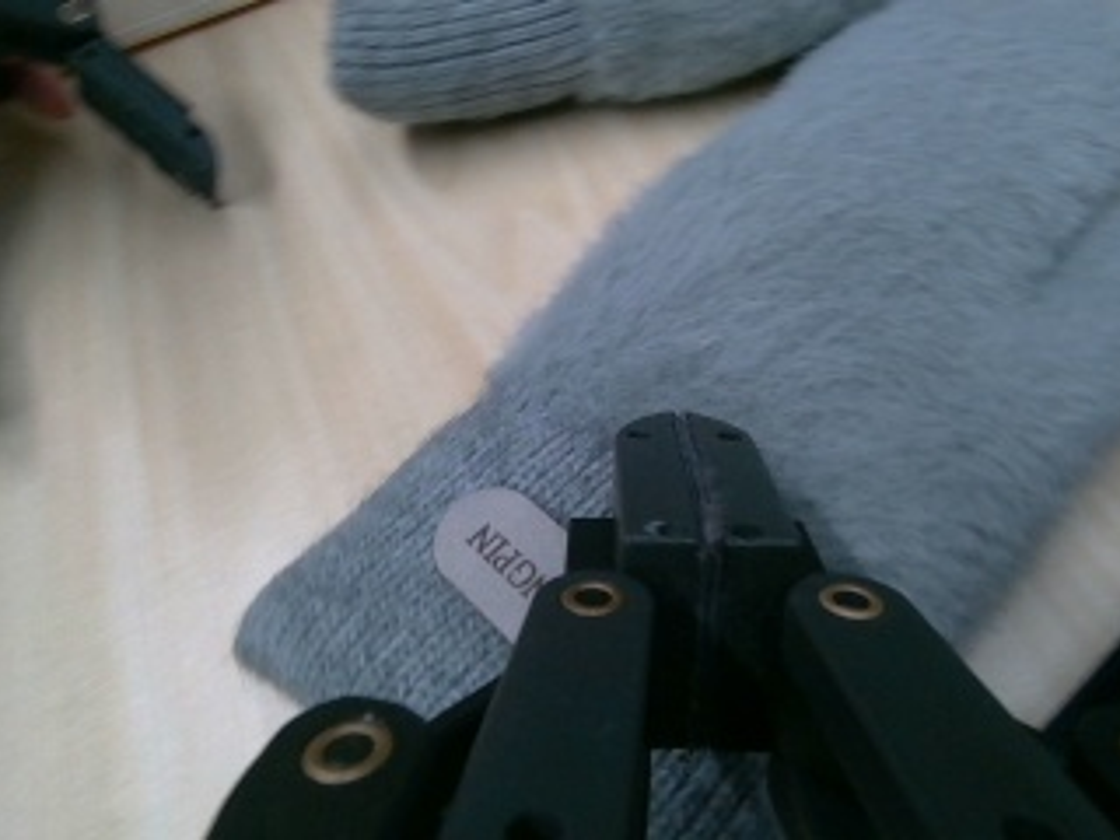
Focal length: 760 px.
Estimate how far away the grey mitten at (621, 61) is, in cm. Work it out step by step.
Actual size ~ 11.3 cm
Endpoints: (334, 61), (782, 61)
Size in the image = 782 - 334 = 448 px
Depth = focal length * actual size / size in the image = 760 * 11.3 / 448 = 19.2 cm
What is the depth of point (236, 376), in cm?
17.8
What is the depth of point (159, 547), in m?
0.156
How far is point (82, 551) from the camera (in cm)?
15.8
